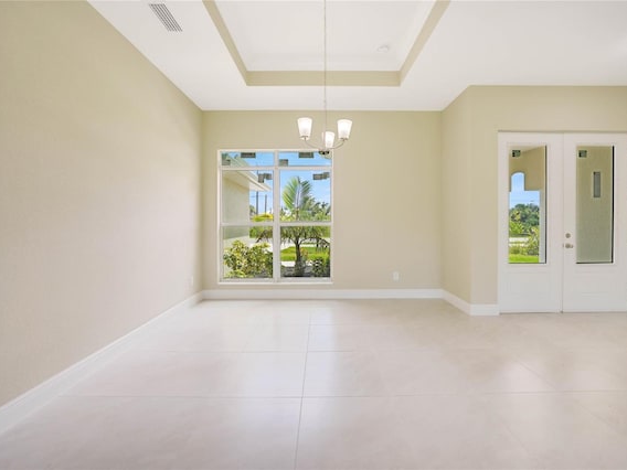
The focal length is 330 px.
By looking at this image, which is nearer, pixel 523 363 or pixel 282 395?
pixel 282 395

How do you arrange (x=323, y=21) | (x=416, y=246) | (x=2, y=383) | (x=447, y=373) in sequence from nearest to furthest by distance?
(x=2, y=383) < (x=447, y=373) < (x=323, y=21) < (x=416, y=246)

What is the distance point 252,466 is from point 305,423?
41cm

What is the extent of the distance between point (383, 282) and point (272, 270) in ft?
5.92

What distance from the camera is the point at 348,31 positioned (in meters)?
3.49

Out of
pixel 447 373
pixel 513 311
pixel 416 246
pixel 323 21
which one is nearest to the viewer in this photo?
pixel 447 373

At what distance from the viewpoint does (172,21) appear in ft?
9.50

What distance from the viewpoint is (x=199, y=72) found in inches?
151

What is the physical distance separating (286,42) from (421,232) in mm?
3234

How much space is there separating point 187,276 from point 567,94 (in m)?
5.57

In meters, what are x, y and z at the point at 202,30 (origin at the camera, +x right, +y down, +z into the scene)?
(-1.01, -1.87, 3.05)

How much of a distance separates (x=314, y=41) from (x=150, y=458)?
3.95 m

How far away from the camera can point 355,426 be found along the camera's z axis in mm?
1879

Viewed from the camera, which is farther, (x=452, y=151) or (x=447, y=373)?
(x=452, y=151)

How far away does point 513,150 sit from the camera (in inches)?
165

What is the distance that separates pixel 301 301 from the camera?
5.01 meters

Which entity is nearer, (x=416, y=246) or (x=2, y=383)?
(x=2, y=383)

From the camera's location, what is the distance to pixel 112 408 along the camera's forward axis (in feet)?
6.99

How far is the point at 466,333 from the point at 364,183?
8.64 ft

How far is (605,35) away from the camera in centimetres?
301

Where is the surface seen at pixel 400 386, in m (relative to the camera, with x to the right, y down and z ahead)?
(0.62, 1.09, 2.32)

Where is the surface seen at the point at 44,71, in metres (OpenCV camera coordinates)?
(-1.78, -1.09, 2.25)

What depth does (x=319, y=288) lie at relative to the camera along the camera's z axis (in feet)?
17.1
